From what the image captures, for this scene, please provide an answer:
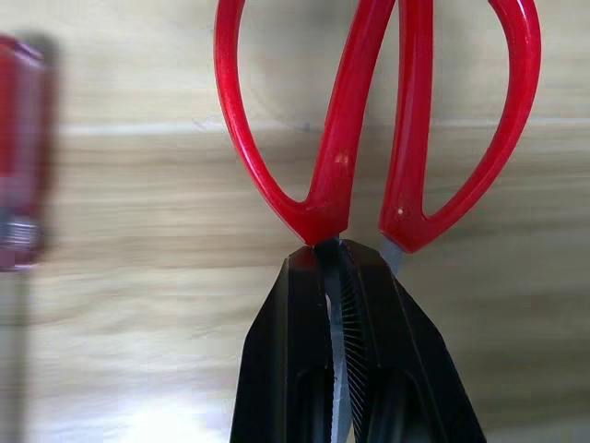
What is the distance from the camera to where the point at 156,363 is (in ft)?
0.454

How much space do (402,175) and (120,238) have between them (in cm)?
11.0

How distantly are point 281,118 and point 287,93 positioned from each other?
12 millimetres

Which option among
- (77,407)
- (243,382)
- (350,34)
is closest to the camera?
(243,382)

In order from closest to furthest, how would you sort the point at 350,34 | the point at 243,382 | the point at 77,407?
the point at 243,382
the point at 350,34
the point at 77,407

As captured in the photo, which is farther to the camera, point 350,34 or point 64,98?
point 64,98

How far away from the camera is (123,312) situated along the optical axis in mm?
139

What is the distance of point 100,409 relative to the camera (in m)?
0.134

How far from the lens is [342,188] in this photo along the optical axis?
3.61 inches

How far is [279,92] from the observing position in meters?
0.161

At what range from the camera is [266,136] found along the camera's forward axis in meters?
0.158

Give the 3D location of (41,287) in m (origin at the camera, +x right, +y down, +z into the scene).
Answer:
(-0.096, 0.025, 0.137)

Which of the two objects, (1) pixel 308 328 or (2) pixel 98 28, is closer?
(1) pixel 308 328

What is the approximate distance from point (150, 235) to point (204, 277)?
2.7 centimetres

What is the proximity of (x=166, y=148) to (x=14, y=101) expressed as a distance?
2.31 inches

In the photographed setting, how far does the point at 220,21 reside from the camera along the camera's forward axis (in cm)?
9.2

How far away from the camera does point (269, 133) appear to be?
0.158 m

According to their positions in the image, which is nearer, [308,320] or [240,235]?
[308,320]

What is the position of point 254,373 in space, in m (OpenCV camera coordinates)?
(-0.007, 0.025, 0.061)

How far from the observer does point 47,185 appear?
143mm

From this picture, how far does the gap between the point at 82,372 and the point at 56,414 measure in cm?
1.7

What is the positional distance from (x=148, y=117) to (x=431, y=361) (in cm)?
14.1

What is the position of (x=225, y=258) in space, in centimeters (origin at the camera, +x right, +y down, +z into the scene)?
(-2.8, 1.5, 14.7)
